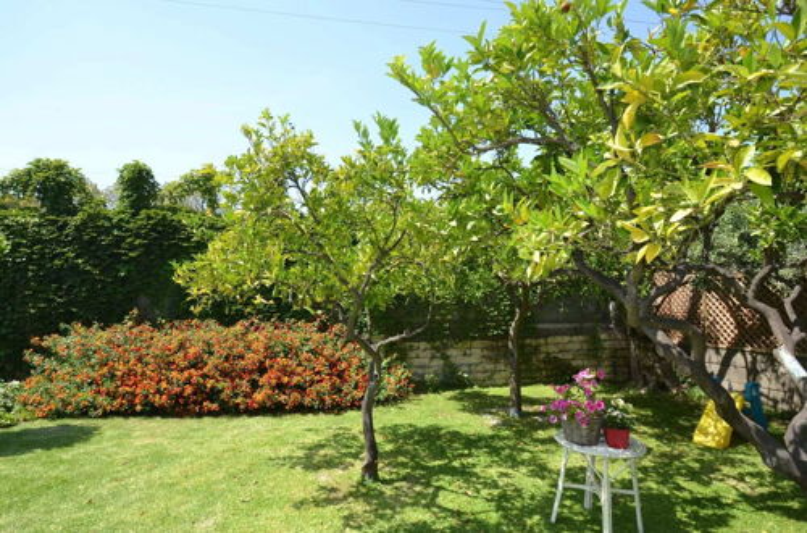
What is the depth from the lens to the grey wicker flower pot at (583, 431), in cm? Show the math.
Opposite edges: (560, 431), (601, 431)
True size across the view: about 36.5 cm
Apparent size = 601 - 560 = 41 px
Focal length: about 460 px
Distance from the camera = focal length * true size / apparent size = 460 * 36.5 / 41 = 409.5 cm
